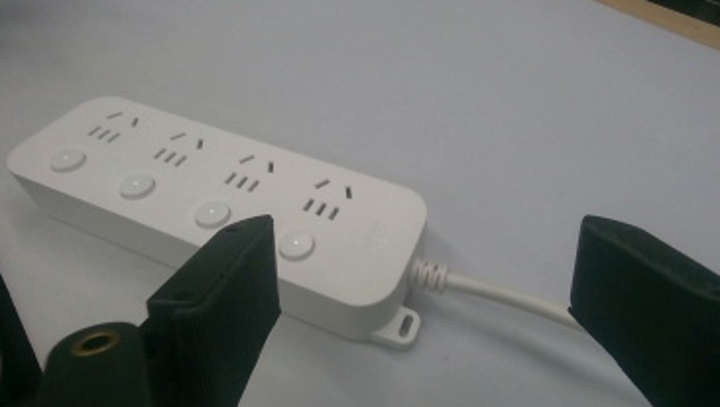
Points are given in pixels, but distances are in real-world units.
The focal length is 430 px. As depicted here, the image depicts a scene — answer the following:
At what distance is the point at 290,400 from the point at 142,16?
36.1cm

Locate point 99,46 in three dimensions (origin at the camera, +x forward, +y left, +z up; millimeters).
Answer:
(350, 207, 125)

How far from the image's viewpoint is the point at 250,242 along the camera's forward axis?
0.273ft

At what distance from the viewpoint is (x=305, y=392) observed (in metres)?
0.171

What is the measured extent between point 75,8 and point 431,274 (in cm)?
40.6

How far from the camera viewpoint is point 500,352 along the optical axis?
0.181 m

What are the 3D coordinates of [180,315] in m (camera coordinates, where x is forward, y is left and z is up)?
(0.063, 0.026, -0.016)

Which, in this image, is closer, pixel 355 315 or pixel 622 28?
pixel 355 315

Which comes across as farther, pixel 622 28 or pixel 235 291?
pixel 622 28

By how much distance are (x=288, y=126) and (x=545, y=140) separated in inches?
6.71

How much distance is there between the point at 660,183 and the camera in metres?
0.253

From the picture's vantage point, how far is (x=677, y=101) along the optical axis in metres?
0.311

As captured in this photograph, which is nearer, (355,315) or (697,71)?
(355,315)

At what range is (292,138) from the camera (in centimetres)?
27.6

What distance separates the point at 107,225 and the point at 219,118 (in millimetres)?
109

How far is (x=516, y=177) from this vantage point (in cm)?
25.5

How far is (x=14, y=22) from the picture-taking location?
37.1 cm

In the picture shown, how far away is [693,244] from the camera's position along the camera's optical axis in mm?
222

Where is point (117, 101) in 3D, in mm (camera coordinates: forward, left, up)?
(247, 137, 58)

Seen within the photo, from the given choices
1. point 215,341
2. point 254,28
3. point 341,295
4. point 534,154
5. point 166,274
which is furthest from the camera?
point 254,28

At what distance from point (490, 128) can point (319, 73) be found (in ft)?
0.439

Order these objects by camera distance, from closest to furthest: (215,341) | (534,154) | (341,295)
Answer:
(215,341) → (341,295) → (534,154)

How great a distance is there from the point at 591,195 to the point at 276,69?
237 millimetres
